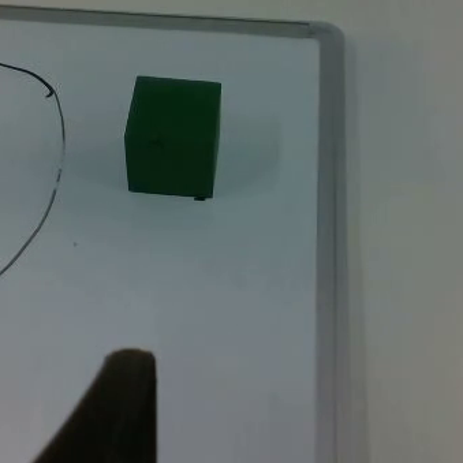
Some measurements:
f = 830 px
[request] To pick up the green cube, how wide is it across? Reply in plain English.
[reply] The span of the green cube from edge to edge is 5.0 centimeters.
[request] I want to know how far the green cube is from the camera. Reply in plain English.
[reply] The range from the camera to the green cube is 44.9 centimeters.
